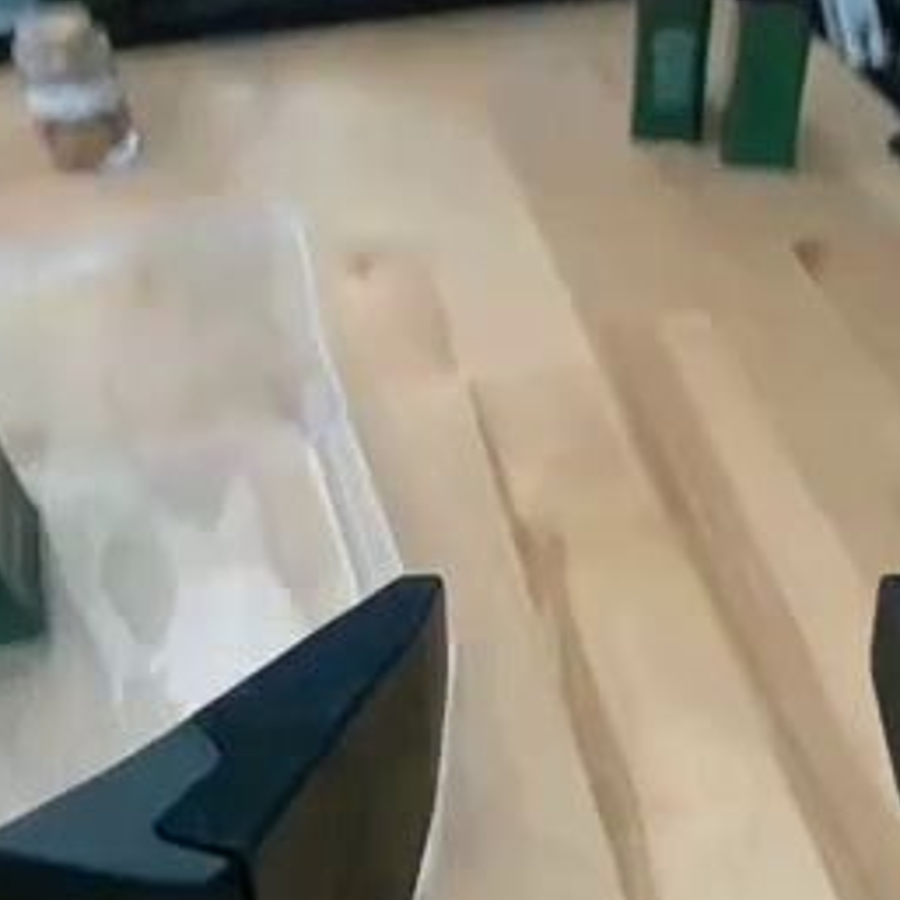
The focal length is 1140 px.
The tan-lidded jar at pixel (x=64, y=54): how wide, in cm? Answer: 3.8 cm
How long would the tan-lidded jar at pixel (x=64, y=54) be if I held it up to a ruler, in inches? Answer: 2.7 in
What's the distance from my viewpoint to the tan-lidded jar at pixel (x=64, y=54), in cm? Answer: 47.4 cm
